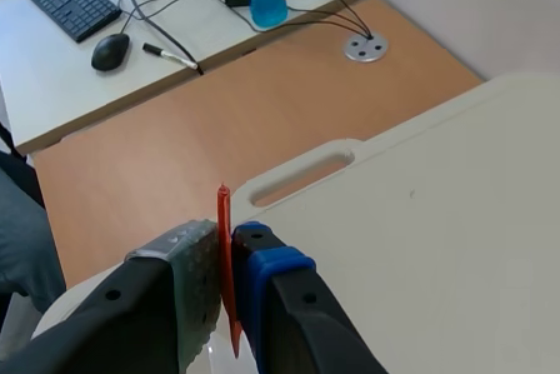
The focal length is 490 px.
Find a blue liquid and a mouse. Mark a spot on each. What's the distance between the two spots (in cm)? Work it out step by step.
Blue liquid: pixel (268, 6), depth ~ 90.4 cm
Mouse: pixel (109, 55), depth ~ 92.0 cm
Difference in the image plane ~ 31.2 cm
Depth difference = 92.0 - 90.4 = 1.6 cm
Distance = sqrt(difference in the image plane**2 + depth difference**2) = sqrt(31.2**2 + 1.6**2) = 31.2 cm
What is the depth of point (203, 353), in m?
0.36
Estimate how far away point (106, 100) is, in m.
0.88
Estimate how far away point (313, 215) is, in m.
0.41
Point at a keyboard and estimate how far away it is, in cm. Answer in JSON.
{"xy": [81, 11], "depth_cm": 103.4}
